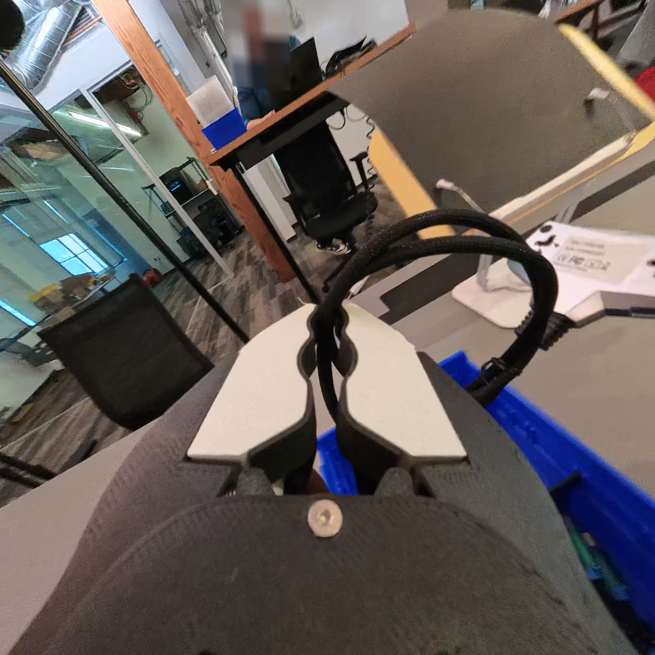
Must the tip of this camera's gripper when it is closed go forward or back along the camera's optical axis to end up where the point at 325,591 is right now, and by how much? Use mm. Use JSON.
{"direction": "back", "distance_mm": 102}

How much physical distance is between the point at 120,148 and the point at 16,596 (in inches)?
216.77

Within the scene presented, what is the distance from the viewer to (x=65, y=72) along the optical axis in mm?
2693

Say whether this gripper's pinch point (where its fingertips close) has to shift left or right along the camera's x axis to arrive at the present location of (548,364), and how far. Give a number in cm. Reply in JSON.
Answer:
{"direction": "right", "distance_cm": 29.8}

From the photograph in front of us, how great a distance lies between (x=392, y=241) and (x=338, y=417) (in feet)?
0.232

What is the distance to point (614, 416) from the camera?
0.299 meters

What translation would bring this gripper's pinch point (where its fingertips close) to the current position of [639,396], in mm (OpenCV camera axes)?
(342, 86, 158)

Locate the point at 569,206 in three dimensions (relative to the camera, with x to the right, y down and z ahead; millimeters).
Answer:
(383, -191, 434)

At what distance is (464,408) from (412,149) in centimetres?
45.7

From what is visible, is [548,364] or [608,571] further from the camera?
[548,364]

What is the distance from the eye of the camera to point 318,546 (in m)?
0.046

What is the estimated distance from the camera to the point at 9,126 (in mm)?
2793

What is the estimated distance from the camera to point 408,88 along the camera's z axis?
44.8cm

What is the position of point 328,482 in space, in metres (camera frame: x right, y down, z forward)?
(0.001, 0.169, 0.298)

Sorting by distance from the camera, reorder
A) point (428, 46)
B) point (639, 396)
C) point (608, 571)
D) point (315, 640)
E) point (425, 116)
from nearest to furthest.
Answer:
point (315, 640) < point (608, 571) < point (639, 396) < point (425, 116) < point (428, 46)

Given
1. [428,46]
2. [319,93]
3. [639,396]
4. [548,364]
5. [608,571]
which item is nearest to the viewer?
[608,571]

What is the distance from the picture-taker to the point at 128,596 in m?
0.041

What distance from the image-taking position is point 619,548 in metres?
0.219

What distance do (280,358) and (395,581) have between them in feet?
0.206

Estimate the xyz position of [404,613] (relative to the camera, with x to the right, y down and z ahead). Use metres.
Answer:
(0.011, 0.041, 0.039)

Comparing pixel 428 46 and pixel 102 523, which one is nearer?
pixel 102 523

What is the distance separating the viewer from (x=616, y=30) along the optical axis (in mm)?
3975

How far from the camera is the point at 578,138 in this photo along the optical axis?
0.371m

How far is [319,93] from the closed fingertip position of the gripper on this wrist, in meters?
1.645

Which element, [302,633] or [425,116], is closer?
[302,633]

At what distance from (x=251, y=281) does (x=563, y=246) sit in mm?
3543

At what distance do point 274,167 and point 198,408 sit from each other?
14.791 feet
